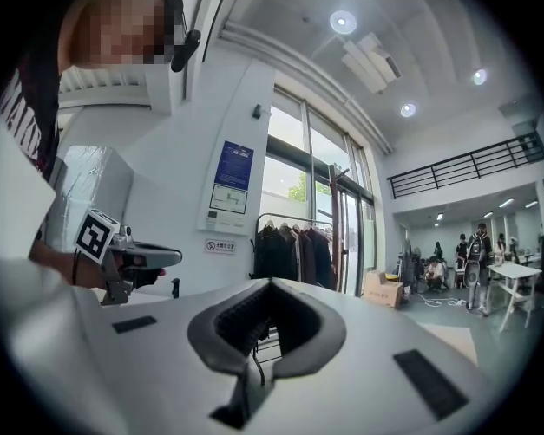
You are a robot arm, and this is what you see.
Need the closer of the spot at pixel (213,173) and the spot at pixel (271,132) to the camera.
Should be the spot at pixel (213,173).
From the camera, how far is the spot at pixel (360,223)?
I'd estimate 2.6m.
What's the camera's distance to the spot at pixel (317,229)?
Estimated at 1.3m.
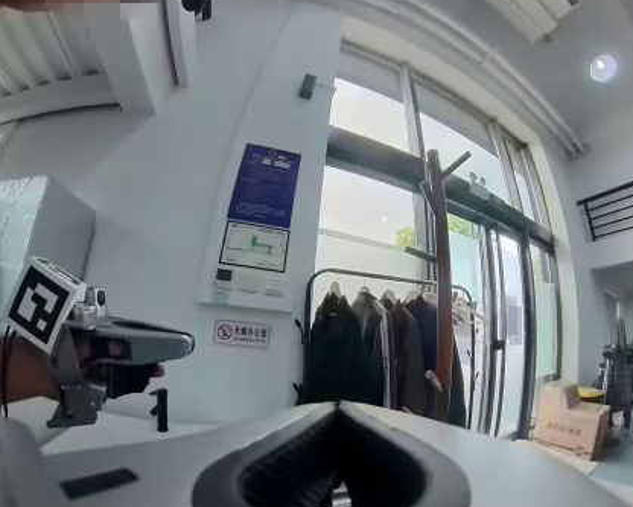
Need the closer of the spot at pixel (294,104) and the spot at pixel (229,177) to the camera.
Should be the spot at pixel (229,177).
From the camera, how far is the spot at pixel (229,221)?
I'd estimate 1.1m.
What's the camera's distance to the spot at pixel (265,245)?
Estimated at 1.1m.
